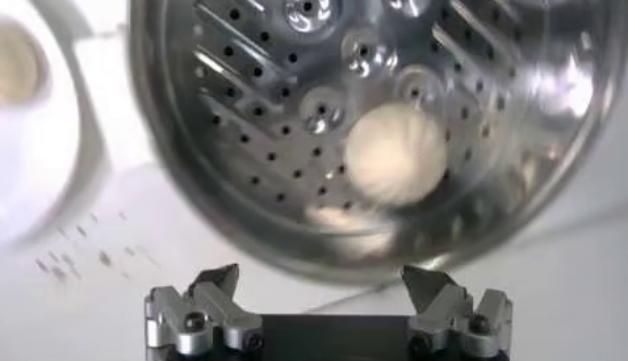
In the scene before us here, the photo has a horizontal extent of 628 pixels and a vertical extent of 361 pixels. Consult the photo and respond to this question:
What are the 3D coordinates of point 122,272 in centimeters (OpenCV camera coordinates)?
(-22.0, 10.5, 49.3)

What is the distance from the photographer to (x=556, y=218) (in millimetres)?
572

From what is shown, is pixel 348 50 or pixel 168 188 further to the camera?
pixel 168 188

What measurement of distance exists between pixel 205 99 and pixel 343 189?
0.415 ft

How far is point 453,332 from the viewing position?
15.7cm

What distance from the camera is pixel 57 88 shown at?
1.348 ft

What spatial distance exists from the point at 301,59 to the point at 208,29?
0.222ft

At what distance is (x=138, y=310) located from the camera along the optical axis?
0.511 meters

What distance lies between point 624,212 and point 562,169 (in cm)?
38.1

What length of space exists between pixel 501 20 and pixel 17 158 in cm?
46.4

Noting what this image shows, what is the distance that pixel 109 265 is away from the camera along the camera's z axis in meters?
0.488

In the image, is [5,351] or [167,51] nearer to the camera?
[167,51]

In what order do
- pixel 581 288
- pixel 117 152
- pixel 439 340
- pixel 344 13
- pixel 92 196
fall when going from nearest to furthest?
pixel 439 340
pixel 117 152
pixel 344 13
pixel 92 196
pixel 581 288

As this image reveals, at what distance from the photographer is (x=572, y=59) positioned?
0.300m

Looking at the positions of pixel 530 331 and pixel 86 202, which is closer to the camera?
pixel 86 202

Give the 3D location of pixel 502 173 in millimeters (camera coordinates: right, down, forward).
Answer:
(138, -5, 323)

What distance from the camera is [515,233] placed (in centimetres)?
29.9

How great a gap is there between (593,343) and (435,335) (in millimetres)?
625

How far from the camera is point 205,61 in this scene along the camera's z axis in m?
0.301

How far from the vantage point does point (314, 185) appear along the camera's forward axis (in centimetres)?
34.4

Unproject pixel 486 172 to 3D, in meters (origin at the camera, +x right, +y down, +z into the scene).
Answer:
(0.133, -0.006, 0.338)

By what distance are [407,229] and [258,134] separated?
0.131m

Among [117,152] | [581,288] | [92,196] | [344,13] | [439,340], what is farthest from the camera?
[581,288]
